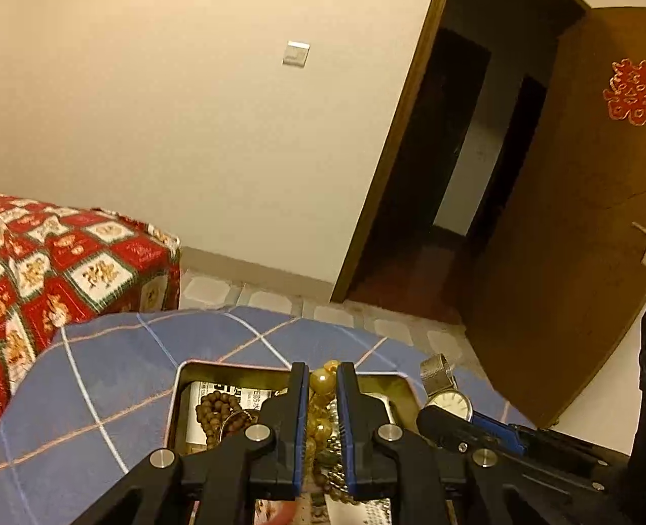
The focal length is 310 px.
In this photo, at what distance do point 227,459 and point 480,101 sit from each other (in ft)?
10.820

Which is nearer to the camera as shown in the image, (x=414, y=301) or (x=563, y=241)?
(x=563, y=241)

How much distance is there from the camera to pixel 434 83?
95.51 inches

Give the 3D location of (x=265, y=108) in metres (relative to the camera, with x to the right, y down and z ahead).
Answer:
(-0.224, -0.618, 1.127)

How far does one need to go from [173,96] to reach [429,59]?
1056 millimetres

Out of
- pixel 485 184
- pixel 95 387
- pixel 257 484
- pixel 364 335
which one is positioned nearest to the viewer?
pixel 257 484

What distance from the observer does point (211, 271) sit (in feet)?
4.802

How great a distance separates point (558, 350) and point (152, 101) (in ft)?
6.441

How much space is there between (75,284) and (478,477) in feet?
1.386

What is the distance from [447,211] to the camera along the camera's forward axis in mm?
3022

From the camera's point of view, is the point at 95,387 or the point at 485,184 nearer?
the point at 95,387

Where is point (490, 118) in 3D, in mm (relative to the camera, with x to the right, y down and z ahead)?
(1643, -1466, 2540)

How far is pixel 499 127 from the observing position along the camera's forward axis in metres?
2.576

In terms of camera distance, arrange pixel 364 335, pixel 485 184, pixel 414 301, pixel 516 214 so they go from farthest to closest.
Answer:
pixel 485 184, pixel 414 301, pixel 516 214, pixel 364 335

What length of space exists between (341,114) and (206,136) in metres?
0.557

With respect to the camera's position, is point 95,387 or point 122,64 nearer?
point 95,387

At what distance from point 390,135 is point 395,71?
0.910ft

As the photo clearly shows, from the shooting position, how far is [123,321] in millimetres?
270

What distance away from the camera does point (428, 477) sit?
0.056 metres

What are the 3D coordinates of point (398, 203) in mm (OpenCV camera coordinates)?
(737, -586, 2970)

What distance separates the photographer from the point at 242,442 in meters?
0.071

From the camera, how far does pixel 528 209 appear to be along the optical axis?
1322 millimetres

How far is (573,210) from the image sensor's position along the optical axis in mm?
998
